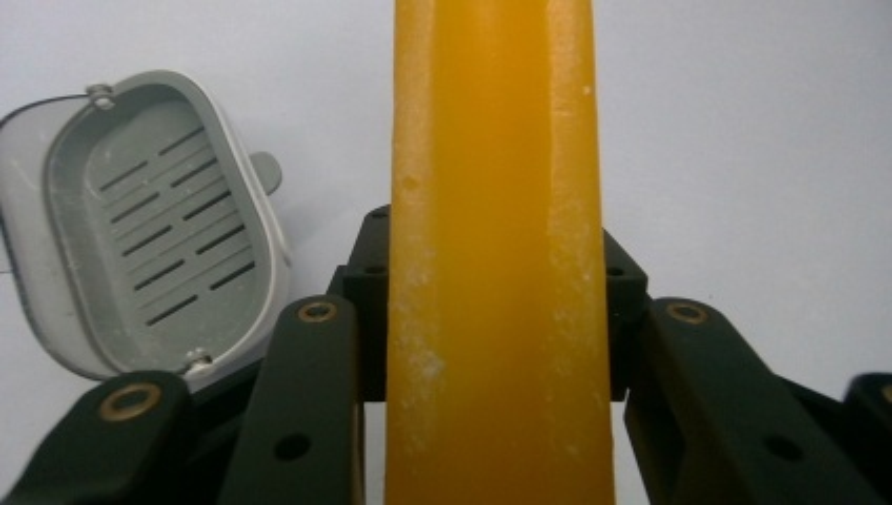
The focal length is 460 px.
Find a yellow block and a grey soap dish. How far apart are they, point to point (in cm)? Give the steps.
Yellow block: pixel (499, 392), depth: about 7.0 cm
Grey soap dish: pixel (146, 245), depth: about 19.1 cm
Difference in the image plane: about 13.7 cm
Depth difference = 19.1 - 7.0 = 12.1 cm
Straight-line distance = sqrt(difference in the image plane^2 + depth difference^2) = sqrt(13.7^2 + 12.1^2) = 18.3 cm
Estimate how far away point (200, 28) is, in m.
0.253
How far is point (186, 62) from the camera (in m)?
0.247
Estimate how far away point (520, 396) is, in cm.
7.0
